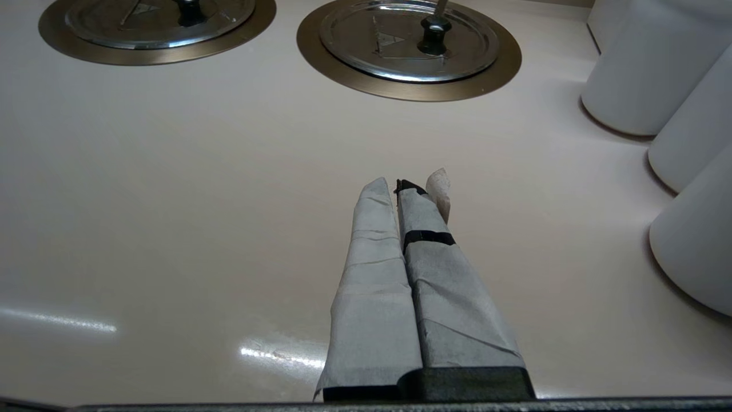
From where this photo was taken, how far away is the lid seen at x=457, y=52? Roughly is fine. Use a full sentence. Along the camera's viewing axis, the lid seen at x=457, y=52 is 47 cm out.
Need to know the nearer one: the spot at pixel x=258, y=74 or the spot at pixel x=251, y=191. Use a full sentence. Between the spot at pixel x=258, y=74 and the spot at pixel x=251, y=191, the lens is nearest to the spot at pixel x=251, y=191.
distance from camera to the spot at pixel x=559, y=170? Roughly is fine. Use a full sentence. The spot at pixel x=559, y=170 lies at roughly 35 cm from the camera.
